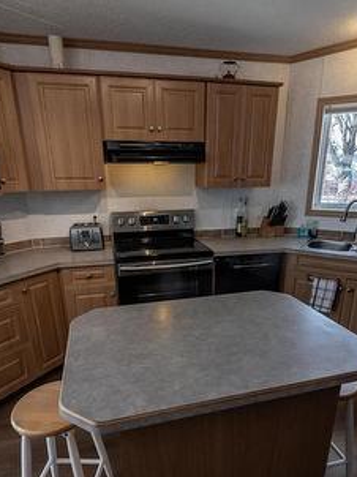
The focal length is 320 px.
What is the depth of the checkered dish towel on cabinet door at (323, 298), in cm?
278.1
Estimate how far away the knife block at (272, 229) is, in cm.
335.9
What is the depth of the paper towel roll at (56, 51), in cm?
247.7
